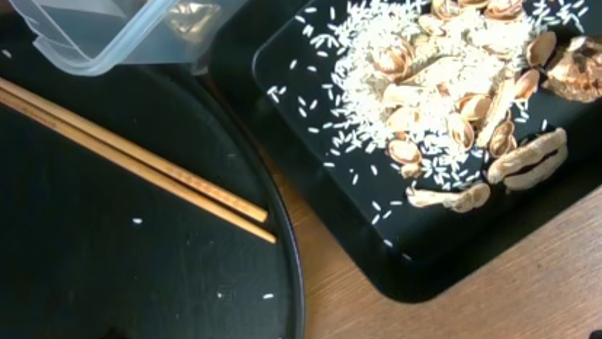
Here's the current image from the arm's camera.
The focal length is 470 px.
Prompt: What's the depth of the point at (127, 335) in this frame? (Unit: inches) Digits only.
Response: 14.3

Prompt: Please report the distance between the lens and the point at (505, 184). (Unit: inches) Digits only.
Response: 10.4

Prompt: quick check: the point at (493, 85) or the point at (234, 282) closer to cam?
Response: point at (493, 85)

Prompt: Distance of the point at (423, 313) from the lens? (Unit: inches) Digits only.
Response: 11.8

